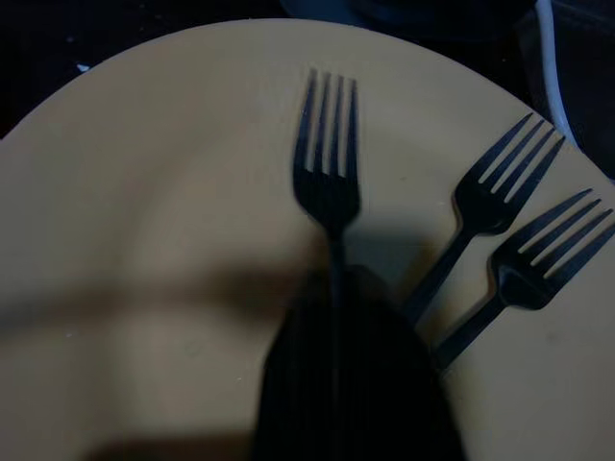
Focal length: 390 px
the fork located at [327, 174] depth (from camera):
0.117 m
range the fork located at [327, 174] to the point at [145, 379]:
0.075 m
the point at [145, 379] or the point at [352, 95] farther away:
the point at [352, 95]
